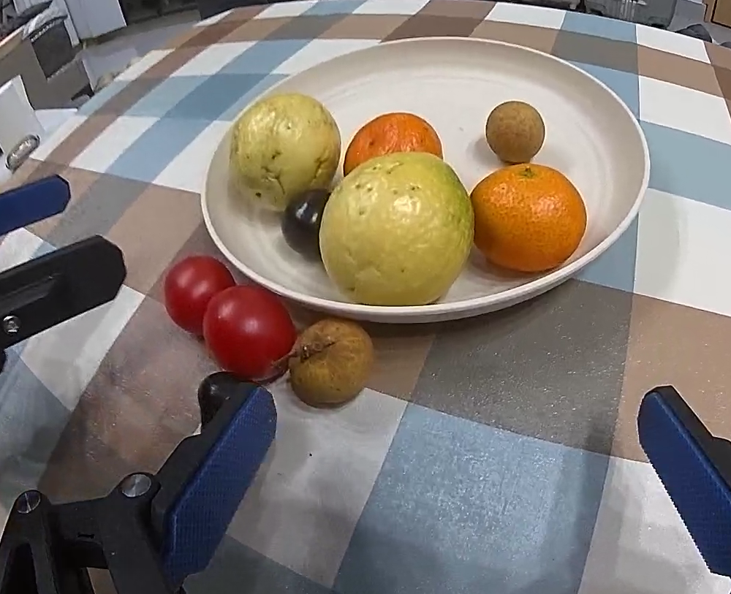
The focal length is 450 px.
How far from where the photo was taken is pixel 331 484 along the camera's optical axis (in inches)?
5.10

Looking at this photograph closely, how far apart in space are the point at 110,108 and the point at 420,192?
0.378 metres

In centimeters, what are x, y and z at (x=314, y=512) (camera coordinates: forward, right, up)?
(12.5, -1.8, -6.5)

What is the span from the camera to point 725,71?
0.232 m

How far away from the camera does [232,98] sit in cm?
29.4

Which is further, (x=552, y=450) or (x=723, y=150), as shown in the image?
(x=723, y=150)

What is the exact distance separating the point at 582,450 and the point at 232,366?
0.366 ft

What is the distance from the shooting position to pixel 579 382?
0.431ft

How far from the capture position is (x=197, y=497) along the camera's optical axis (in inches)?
2.98

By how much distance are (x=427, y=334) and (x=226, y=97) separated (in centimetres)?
24.7

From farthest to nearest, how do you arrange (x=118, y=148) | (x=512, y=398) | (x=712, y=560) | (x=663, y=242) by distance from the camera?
(x=118, y=148)
(x=663, y=242)
(x=512, y=398)
(x=712, y=560)

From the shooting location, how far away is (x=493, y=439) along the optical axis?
0.128 m

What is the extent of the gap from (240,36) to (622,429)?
1.495ft

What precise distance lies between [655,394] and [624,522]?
0.144 ft

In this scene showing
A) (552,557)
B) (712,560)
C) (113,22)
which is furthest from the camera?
(113,22)

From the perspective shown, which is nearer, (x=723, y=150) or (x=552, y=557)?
(x=552, y=557)

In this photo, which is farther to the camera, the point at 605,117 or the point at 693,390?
the point at 605,117

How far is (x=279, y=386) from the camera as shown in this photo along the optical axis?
15.3cm

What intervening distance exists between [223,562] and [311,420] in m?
0.058

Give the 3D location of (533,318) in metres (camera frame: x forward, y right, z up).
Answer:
(0.149, 0.058, -0.008)

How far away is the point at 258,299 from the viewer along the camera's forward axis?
0.140 meters

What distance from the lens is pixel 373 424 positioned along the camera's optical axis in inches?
5.47

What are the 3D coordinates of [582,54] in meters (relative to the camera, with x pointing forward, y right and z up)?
(0.260, 0.150, 0.176)
